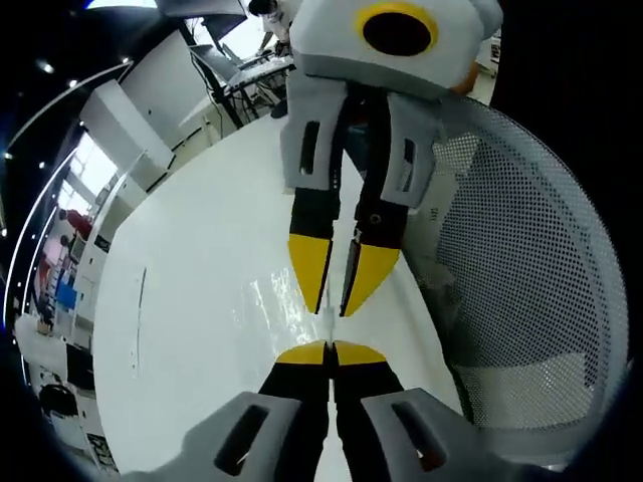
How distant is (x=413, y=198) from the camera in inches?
4.27

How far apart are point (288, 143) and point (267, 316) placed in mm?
226

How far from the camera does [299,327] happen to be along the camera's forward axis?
0.24m

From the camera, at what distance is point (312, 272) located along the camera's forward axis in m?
0.12

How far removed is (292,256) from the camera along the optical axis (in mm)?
119

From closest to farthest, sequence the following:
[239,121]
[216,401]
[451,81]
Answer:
[451,81]
[216,401]
[239,121]

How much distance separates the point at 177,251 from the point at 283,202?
11.21 inches

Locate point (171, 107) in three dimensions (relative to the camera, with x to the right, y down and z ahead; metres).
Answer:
(-3.241, -2.790, 2.817)

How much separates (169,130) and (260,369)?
16.912ft

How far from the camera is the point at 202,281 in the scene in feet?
1.08

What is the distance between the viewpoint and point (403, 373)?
0.18 m

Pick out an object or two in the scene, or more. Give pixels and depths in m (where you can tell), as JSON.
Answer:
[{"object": "clear plastic zip bag", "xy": [287, 305]}, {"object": "white counter", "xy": [191, 301], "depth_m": 0.313}, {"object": "mesh chair", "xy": [522, 301]}]

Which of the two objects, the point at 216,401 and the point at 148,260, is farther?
the point at 148,260

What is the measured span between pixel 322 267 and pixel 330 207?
3.4 cm

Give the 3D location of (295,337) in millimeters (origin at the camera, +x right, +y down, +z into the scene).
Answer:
(-39, 113, 236)

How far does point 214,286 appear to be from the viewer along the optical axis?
12.35 inches

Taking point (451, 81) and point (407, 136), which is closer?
point (451, 81)

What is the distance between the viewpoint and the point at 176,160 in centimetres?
320.1
